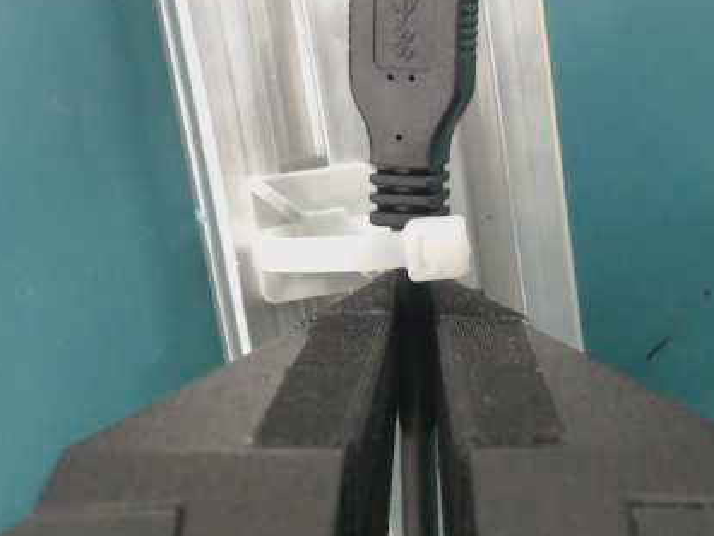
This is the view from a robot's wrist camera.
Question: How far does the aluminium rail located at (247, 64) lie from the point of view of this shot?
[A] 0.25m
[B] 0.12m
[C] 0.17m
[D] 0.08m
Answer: C

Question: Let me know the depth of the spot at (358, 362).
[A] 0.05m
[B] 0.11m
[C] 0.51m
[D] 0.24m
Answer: B

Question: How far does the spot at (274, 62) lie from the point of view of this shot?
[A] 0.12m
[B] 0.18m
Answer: B

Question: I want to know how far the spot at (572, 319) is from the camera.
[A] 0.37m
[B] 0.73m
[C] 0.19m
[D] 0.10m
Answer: C

